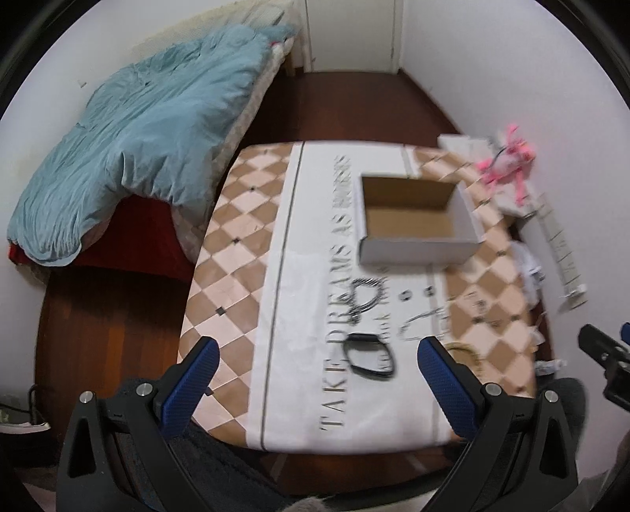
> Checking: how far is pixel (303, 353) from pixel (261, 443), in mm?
Roughly 141 millimeters.
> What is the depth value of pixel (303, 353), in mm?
303 millimeters or so.
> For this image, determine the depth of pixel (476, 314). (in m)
The depth is 0.303 meters.
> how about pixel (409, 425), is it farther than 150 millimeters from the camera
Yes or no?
Yes
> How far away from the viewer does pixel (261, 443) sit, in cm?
Estimated at 24.8 centimeters.
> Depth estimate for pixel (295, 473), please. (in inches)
Estimated at 21.1 inches.
